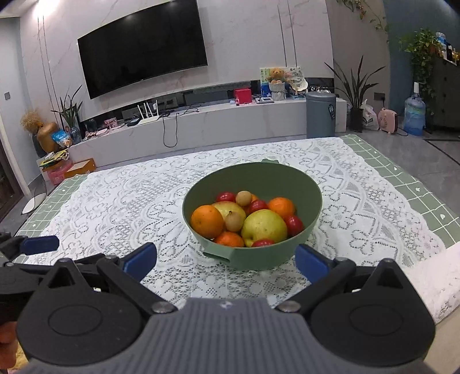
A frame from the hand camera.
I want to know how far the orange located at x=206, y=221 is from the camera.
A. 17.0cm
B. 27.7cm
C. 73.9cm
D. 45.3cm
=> B. 27.7cm
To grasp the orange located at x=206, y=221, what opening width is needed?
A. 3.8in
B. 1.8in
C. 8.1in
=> B. 1.8in
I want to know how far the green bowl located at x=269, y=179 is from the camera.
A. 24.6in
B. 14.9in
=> B. 14.9in
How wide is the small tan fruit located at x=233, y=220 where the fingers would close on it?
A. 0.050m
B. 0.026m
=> B. 0.026m
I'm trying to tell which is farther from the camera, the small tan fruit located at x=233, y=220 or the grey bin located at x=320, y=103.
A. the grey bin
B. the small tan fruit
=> A. the grey bin
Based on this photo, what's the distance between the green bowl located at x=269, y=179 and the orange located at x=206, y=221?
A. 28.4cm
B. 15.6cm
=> B. 15.6cm
